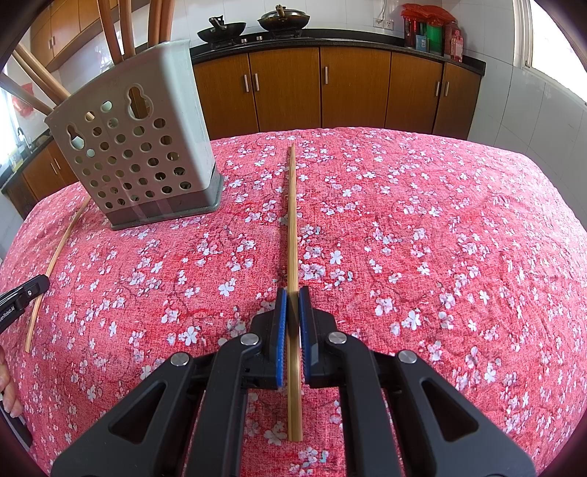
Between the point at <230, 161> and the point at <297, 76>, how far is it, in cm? around 114.0 centimeters
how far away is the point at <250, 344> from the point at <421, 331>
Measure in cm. around 10.1 centimeters
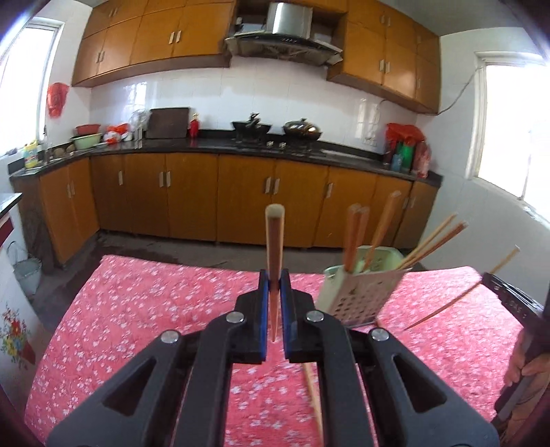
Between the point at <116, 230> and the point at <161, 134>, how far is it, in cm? around 97.3 centimeters
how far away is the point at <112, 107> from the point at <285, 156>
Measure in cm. around 198.2 centimeters
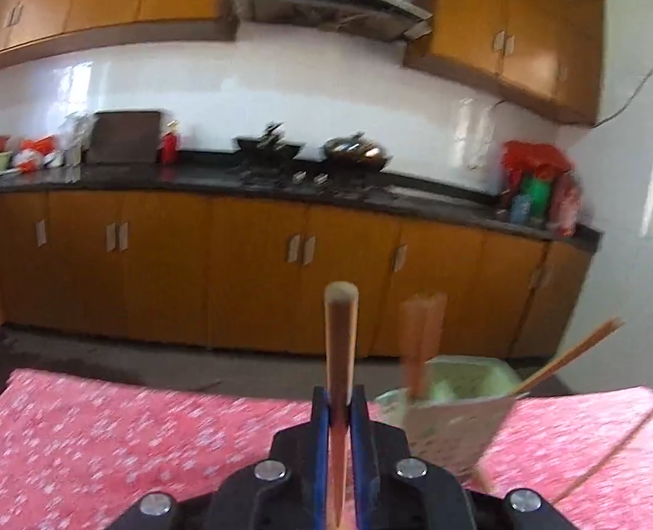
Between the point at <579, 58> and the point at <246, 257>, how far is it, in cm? around 212.3 centimeters
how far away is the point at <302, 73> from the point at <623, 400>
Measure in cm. around 195.2 centimeters
